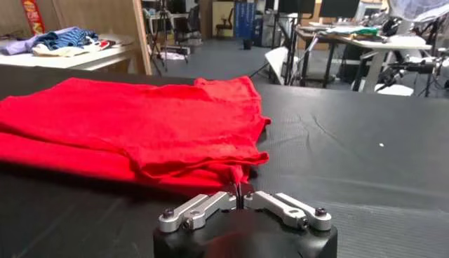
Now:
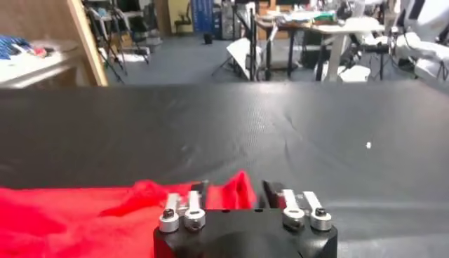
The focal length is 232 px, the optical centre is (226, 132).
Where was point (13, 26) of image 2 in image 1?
[84, 20]
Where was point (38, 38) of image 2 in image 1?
[103, 32]
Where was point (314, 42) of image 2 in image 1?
[354, 56]
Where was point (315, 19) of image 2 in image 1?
[357, 32]
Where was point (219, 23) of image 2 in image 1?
[259, 30]
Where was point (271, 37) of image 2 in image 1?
[310, 48]
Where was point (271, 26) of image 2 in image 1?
[311, 37]
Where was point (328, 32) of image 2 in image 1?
[368, 47]
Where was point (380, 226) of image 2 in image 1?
[375, 199]
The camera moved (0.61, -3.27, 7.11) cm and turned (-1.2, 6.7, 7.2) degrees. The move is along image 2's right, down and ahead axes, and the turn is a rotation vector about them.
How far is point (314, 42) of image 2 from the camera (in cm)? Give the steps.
In image 1: (354, 56)
Lens distortion: small
Corrected for the turn = (354, 56) rotated by (1.2, -6.7, -7.2) degrees = (311, 42)
Parallax in x = 311 − 314 = -3 px, too small to triangulate
Estimated depth ≈ 348.6 cm
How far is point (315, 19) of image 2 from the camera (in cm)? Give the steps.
In image 1: (357, 32)
Lens distortion: small
Corrected for the turn = (357, 32) rotated by (1.2, -6.7, -7.2) degrees = (311, 18)
Parallax in x = 311 − 315 = -4 px, too small to triangulate
Estimated depth ≈ 147.6 cm
